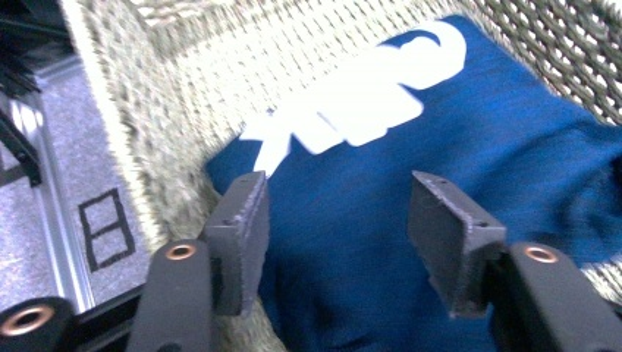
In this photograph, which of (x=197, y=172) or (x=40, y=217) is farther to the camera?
(x=40, y=217)

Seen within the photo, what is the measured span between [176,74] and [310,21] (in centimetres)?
11.9

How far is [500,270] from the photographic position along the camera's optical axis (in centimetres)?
6.6

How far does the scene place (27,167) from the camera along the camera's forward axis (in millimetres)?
942

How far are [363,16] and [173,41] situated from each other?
16.0 cm

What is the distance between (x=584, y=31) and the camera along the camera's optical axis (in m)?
0.198

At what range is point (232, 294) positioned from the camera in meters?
0.075

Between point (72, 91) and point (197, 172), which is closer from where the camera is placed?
point (197, 172)

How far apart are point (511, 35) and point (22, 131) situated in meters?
1.297

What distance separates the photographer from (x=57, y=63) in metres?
1.065

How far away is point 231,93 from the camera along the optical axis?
24.8cm

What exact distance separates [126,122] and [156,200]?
0.110 feet

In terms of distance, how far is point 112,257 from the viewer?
86.4 centimetres

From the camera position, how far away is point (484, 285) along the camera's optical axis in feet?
0.236

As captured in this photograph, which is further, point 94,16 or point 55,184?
point 55,184

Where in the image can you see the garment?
[440,147]

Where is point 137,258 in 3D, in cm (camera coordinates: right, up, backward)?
(-47.2, -22.4, -86.0)

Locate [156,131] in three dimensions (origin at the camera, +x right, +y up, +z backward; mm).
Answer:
(-74, 21, -151)

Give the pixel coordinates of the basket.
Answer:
[182, 88]
